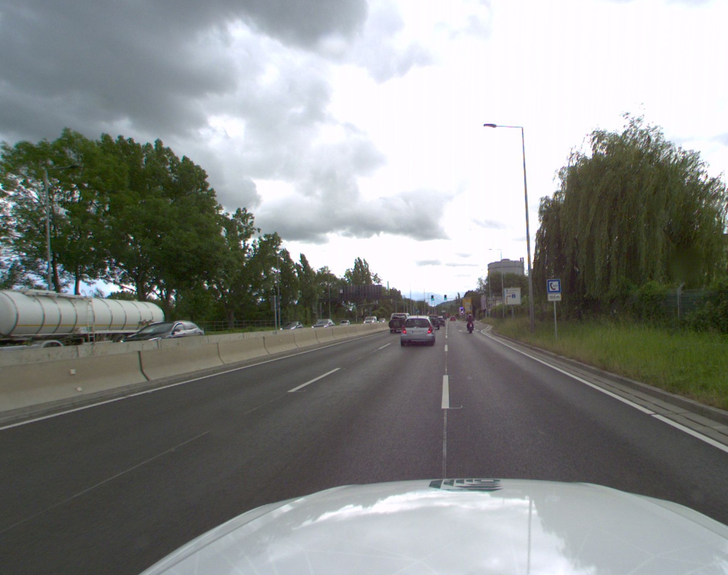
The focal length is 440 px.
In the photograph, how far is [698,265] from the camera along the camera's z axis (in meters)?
20.7

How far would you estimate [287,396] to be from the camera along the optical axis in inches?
357

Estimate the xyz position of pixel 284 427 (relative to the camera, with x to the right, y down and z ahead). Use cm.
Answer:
(-106, 196, 645)

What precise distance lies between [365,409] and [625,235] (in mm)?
19123

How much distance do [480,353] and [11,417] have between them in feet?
44.1

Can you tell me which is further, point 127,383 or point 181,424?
point 127,383

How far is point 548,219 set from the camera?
2703cm

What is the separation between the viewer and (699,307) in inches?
474

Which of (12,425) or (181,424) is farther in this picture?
(12,425)

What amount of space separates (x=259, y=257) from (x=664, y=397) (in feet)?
211

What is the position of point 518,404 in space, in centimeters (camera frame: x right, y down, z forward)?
(266, 198, 704)

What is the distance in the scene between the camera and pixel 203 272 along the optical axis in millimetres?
41249

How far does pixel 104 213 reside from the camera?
41.0 m

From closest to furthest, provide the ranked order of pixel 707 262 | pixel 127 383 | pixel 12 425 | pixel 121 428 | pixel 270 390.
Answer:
pixel 121 428 → pixel 12 425 → pixel 270 390 → pixel 127 383 → pixel 707 262

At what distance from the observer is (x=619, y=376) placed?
27.9 ft

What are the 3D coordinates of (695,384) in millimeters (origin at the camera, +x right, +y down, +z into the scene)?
(5822, 1668, 6580)

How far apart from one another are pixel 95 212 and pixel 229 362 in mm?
30134

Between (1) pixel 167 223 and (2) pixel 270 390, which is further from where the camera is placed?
(1) pixel 167 223

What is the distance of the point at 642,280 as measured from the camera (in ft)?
65.1

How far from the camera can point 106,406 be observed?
353 inches

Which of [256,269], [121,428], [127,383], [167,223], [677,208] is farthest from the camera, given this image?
[256,269]

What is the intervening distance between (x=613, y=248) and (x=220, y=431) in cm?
2040

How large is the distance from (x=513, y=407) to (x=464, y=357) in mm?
8775
